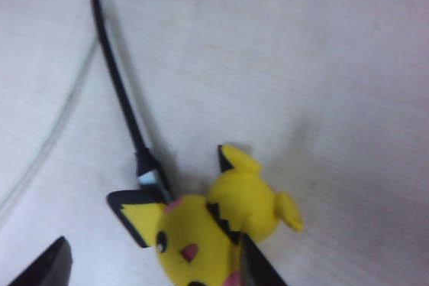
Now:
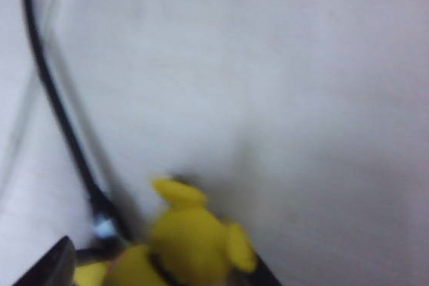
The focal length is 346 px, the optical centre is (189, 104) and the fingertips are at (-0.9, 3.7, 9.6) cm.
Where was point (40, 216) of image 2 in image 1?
[85, 163]
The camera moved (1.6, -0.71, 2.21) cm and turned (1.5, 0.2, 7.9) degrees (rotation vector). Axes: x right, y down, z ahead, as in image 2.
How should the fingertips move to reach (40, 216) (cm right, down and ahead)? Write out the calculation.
Match in image 1: (85, 163)
Lens distortion: small
Without the rotation = (85, 163) rotated by (-1.5, -0.2, -7.9) degrees = (93, 186)
Shift in x = 93 - 40 = 53 px
Pixels from centre = 93 - 189 = -96 px
Depth = (focal length · move right - pixels from centre · move ahead) / shift = (346 · 1.6 - (-96) · 2.21) / 53 = (553.6 - (-212.16)) / 53 = 765.76 / 53 = 14.4 cm
Right of the camera = (x - centre x) · depth / focal length = (40 - 189) · 14.4 / 346 = -6.2 cm
Down from the camera = (y - centre y) · depth / focal length = (216 - 104) · 14.4 / 346 = 4.7 cm
From the fingertips = (right, down, depth) - fingertips = (-6.2, 4.7, 14.4) - (-0.9, 3.7, 9.6) = (-5.3, 1.0, 4.8) cm
Would closing now pinch that exact spot? no
